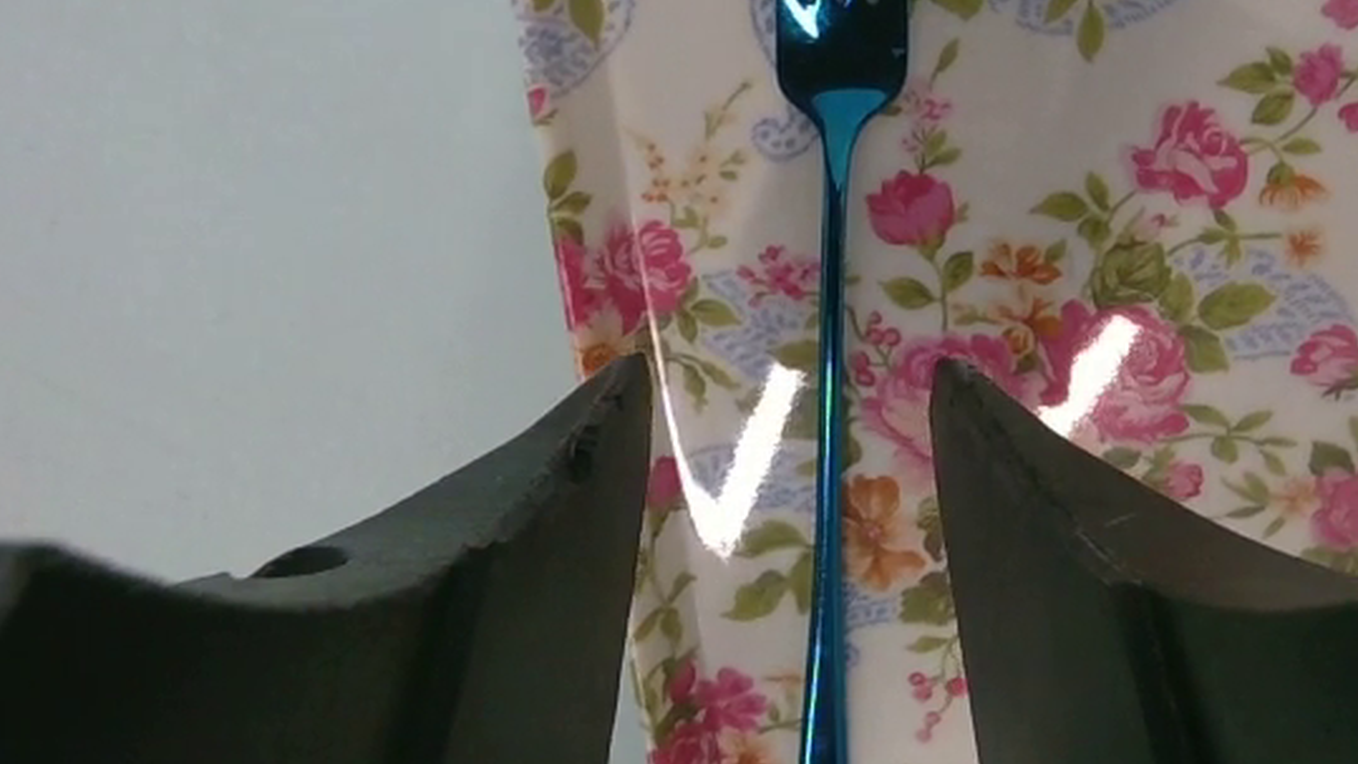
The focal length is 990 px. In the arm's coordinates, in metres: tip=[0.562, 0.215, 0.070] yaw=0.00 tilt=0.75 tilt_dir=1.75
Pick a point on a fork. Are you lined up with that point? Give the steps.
Fork: at (827, 281)
Where the gripper would land if lowered straight down: (826, 316)
Offset right in the picture ~ 0.000 m
Offset up in the picture ~ 0.007 m
Picture right, in the arm's axes = (cos(yaw), sin(yaw)) = (cos(0.00), sin(0.00)) = (1.000, 0.000)
Picture up, in the arm's axes = (-sin(yaw), cos(yaw)) = (0.000, 1.000)
Move = offset right * picture right + offset up * picture up = 0.000 * (1.000, 0.000) + 0.007 * (0.000, 1.000) = (0.000, 0.007) m
Target = tip + move = (0.562, 0.215) + (0.000, 0.007) = (0.562, 0.222) m
Distance to move = sqrt(0.000**2 + 0.007**2) = 0.007 m
Lined up (within 0.02 m)? 0.007 < 0.02, so yes
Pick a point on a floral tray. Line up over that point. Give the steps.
Floral tray: at (1291, 31)
Where the gripper would land if lowered straight down: (826, 316)
Offset right in the picture ~ 0.080 m
Offset up in the picture ~ 0.052 m
Picture right, in the arm's axes = (cos(yaw), sin(yaw)) = (cos(0.00), sin(0.00)) = (1.000, 0.000)
Picture up, in the arm's axes = (-sin(yaw), cos(yaw)) = (0.000, 1.000)
Move = offset right * picture right + offset up * picture up = 0.080 * (1.000, 0.000) + 0.052 * (0.000, 1.000) = (0.080, 0.052) m
Target = tip + move = (0.562, 0.215) + (0.080, 0.052) = (0.642, 0.267) m
Distance to move = sqrt(0.080**2 + 0.052**2) = 0.095 m
Lined up already (within 0.02 m)? 0.095 >= 0.02, so no
